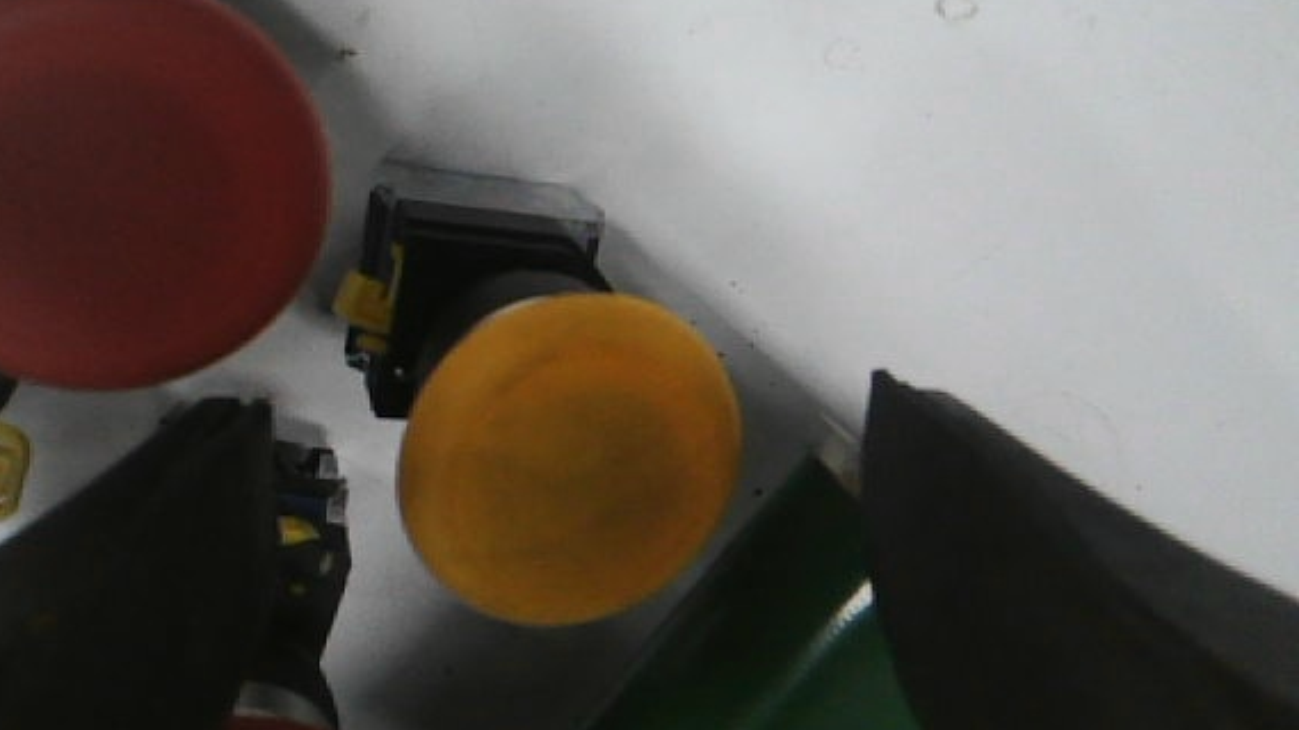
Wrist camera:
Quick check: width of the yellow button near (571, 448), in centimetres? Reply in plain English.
The yellow button near (571, 448) measures 3.8 cm across.
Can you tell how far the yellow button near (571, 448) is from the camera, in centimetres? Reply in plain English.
The distance from the camera to the yellow button near (571, 448) is 11.9 cm.
